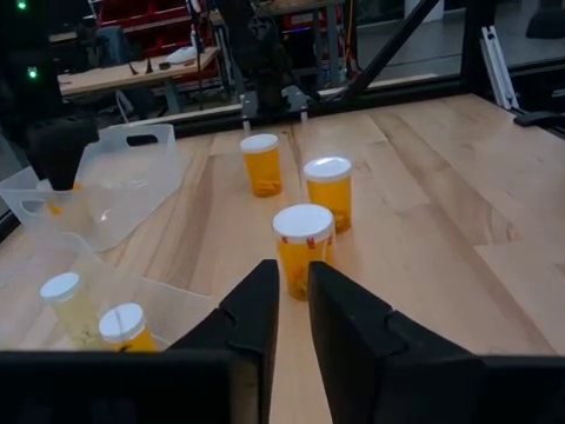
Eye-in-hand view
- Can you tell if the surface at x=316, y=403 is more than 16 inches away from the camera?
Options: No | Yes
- No
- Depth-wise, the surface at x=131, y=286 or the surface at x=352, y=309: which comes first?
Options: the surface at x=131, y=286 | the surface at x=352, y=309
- the surface at x=352, y=309
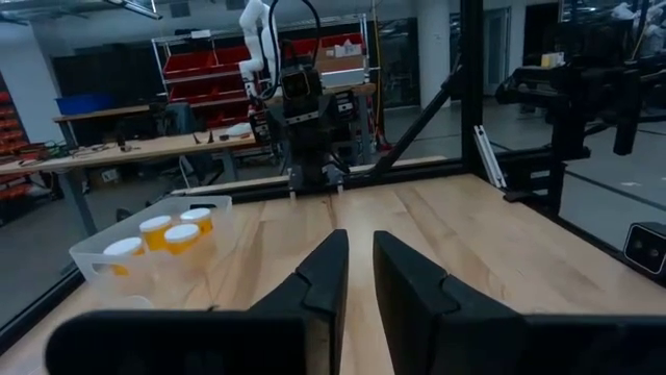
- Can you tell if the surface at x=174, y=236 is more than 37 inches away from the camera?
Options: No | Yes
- No
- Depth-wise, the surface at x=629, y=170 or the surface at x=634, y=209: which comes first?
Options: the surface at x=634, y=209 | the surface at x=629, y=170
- the surface at x=634, y=209
